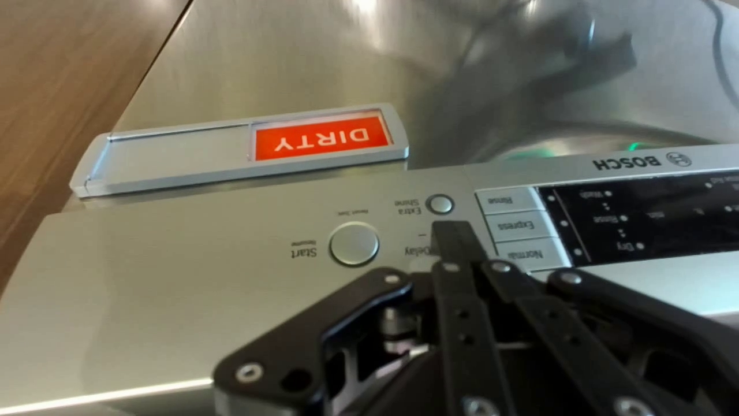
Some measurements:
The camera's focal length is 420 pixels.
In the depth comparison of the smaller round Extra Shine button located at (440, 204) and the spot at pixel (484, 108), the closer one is the smaller round Extra Shine button located at (440, 204).
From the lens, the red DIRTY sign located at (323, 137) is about 247 mm away.
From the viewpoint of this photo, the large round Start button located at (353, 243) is 183 mm away.
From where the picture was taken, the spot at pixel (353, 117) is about 263 mm away.
